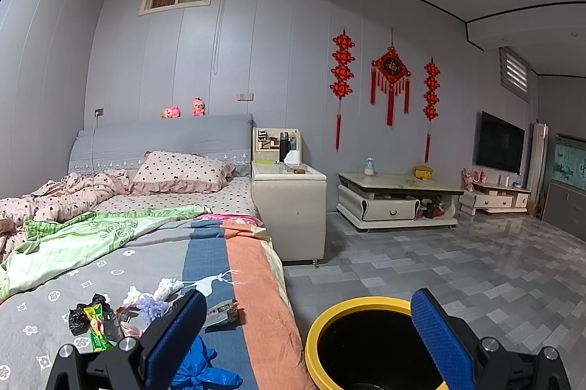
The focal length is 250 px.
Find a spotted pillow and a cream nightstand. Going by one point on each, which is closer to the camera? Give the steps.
Spotted pillow: pixel (164, 170), depth ~ 169.1 cm
Cream nightstand: pixel (290, 202), depth ~ 152.2 cm
Depths: 152.2 < 169.1
Closer to the camera: cream nightstand
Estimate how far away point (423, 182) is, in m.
2.637
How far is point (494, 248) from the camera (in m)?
2.064
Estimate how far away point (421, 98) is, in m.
2.694
